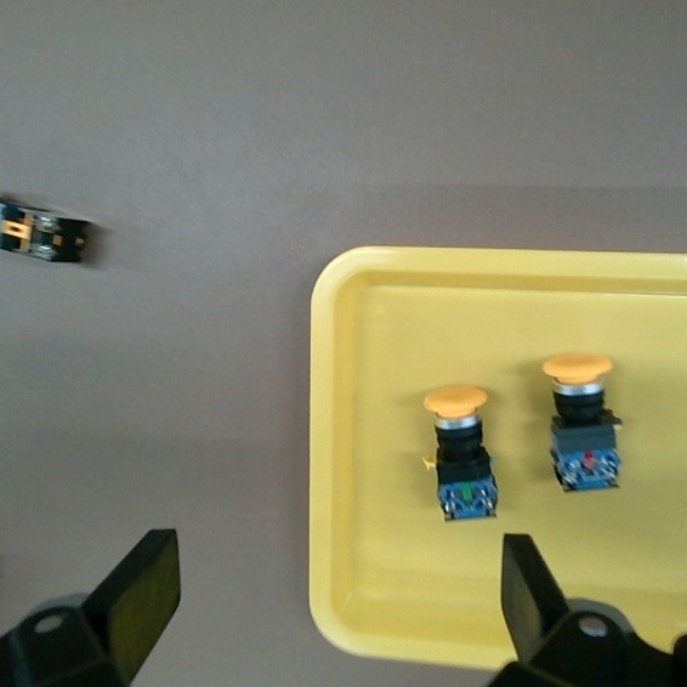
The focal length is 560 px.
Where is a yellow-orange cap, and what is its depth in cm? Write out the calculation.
Pixel: (451, 401)
Opposite edges: (425, 406), (485, 398)
Size in the image = √((485 - 425)² + (406 - 398)²) = 61 px
True size ≈ 3.7 cm
Depth = focal length · true size / size in the image = 560 · 3.7 / 61 = 34.0 cm
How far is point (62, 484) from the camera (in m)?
0.401
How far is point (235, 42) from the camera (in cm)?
34.5
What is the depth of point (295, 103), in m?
0.346
